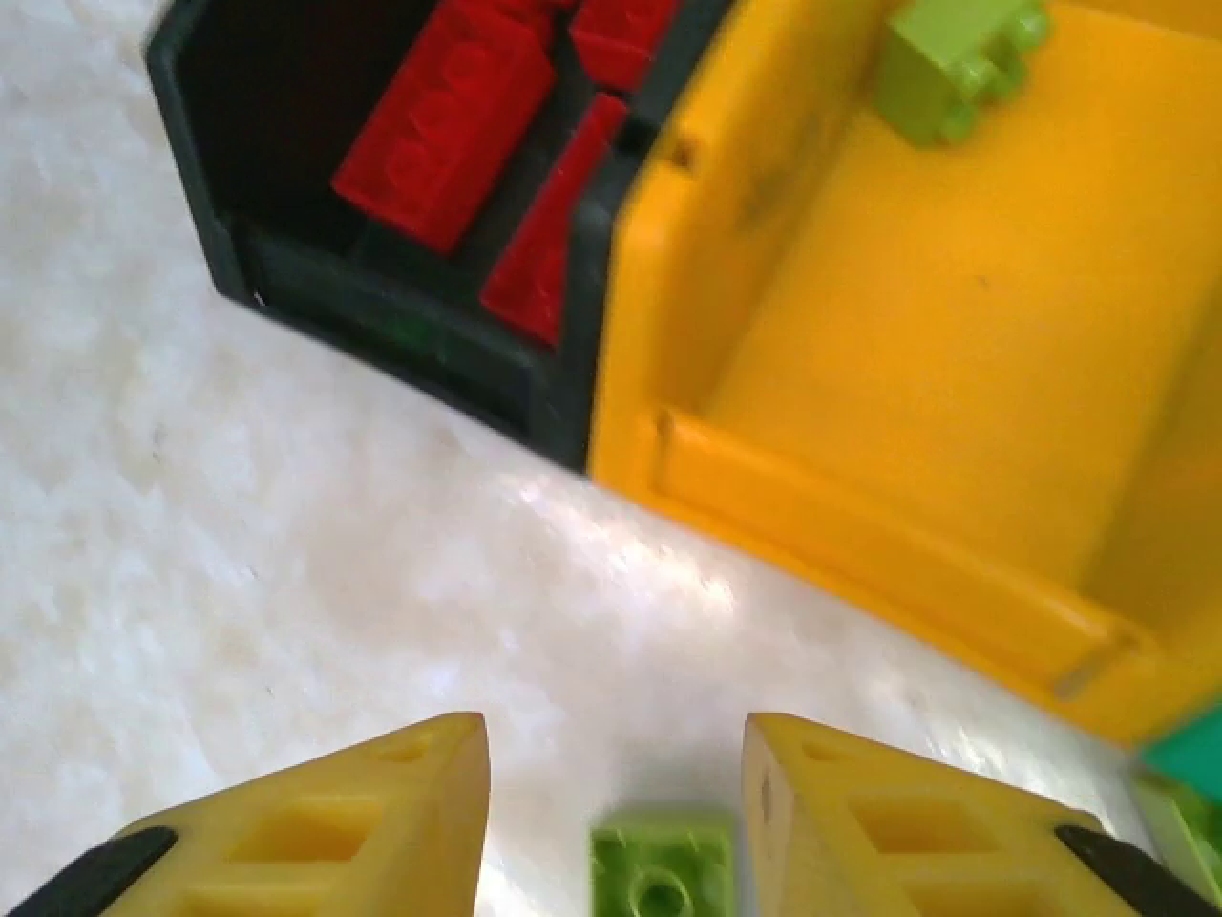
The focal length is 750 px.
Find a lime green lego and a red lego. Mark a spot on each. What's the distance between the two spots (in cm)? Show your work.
Lime green lego: pixel (951, 52), depth ≈ 16.7 cm
Red lego: pixel (422, 167), depth ≈ 20.1 cm
Difference in the image plane ≈ 12.8 cm
Depth difference = 20.1 − 16.7 = 3.4 cm
Distance = √(difference in the image plane² + depth difference²) = √(12.8² + 3.4²) = 13.2 cm
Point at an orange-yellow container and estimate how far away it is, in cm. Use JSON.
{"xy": [919, 373], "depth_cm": 18.6}
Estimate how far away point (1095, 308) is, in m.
0.179
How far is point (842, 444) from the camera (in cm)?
18.7
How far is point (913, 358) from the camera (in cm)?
18.7
